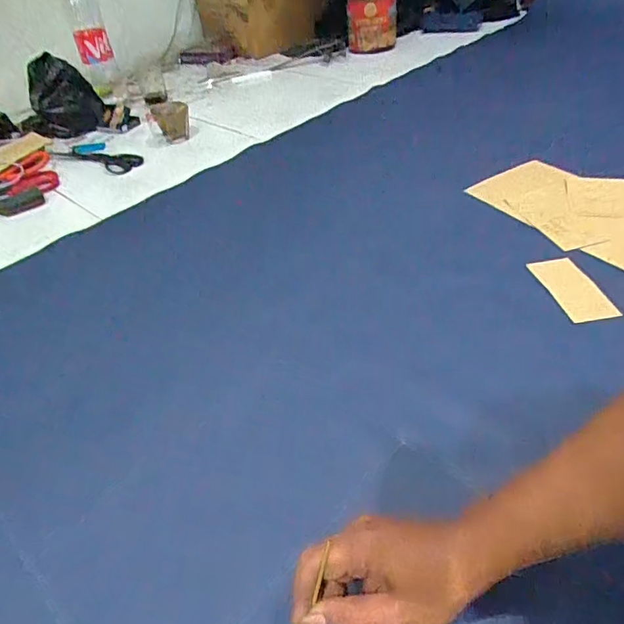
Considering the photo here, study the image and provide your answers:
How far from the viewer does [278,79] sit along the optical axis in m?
1.36

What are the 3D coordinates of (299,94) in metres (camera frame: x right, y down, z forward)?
(-0.035, -0.625, 1.389)

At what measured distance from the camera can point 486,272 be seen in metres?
0.68

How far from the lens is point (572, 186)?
30.69 inches

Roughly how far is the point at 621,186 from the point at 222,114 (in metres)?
0.86

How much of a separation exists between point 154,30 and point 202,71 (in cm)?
24.0

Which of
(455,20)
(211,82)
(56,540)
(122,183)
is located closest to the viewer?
(56,540)

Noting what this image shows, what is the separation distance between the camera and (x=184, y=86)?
4.270 feet

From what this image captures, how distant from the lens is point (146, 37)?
1.50 m

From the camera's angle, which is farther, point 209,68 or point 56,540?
point 209,68

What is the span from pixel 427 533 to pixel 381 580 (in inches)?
1.73

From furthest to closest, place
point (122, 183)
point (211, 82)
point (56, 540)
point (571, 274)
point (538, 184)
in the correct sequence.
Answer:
point (211, 82) → point (122, 183) → point (538, 184) → point (571, 274) → point (56, 540)

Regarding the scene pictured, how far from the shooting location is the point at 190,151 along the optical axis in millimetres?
1015

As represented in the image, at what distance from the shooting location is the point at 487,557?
0.32 meters

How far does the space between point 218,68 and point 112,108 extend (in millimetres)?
418

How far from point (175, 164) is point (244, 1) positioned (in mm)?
674

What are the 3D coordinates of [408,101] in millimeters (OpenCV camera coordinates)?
(261, -567, 1304)

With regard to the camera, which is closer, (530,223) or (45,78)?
(530,223)

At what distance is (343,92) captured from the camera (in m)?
1.41

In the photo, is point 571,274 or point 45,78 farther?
point 45,78

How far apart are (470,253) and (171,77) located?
3.387 ft

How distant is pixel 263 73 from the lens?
1.36 m

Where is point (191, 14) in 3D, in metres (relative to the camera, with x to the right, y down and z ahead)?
(-0.362, -0.892, 1.452)
